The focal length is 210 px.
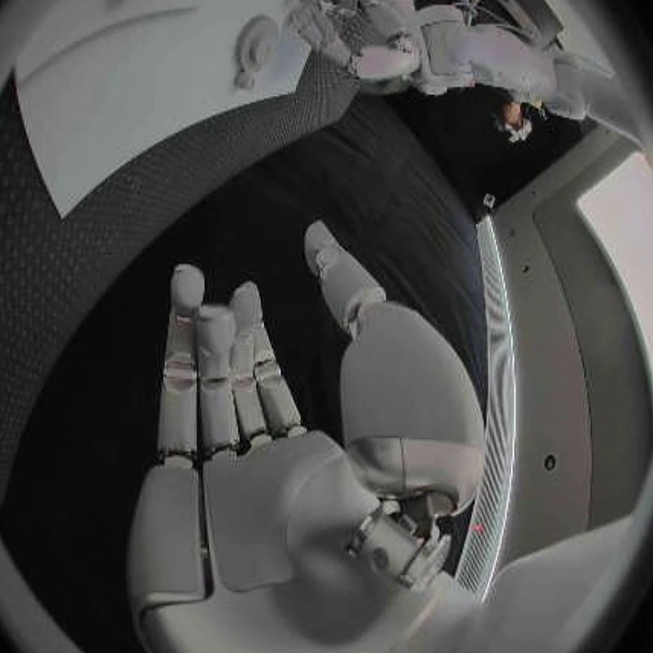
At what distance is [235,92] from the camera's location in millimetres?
176

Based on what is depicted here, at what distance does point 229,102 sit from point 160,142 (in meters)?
0.101

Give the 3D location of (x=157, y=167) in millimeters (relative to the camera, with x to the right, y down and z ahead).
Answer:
(-191, -147, 155)

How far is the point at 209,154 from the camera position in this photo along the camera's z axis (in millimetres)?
224

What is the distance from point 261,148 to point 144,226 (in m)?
0.268

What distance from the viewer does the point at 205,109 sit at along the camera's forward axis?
0.157 meters

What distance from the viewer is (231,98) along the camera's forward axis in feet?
0.583

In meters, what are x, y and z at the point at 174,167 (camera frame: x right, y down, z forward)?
(-0.187, -0.160, 0.179)

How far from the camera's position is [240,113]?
0.715 feet

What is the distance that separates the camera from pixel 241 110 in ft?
0.708

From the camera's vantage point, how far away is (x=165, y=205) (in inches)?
8.09

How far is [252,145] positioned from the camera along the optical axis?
1.008 ft

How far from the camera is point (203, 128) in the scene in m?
0.180

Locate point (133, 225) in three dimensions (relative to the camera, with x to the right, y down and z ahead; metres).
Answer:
(-0.238, -0.100, 0.169)
